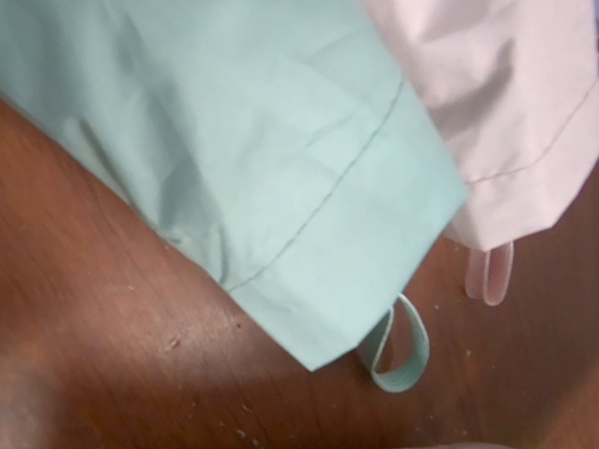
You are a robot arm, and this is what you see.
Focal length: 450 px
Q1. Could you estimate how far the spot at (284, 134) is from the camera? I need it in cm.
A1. 10.2 cm.

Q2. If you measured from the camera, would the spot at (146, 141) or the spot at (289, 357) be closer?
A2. The spot at (146, 141).

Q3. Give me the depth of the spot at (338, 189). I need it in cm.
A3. 11.4 cm.

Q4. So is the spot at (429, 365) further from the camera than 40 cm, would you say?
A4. No.

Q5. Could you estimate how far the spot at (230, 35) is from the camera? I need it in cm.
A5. 9.0 cm.

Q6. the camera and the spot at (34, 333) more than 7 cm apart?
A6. Yes.

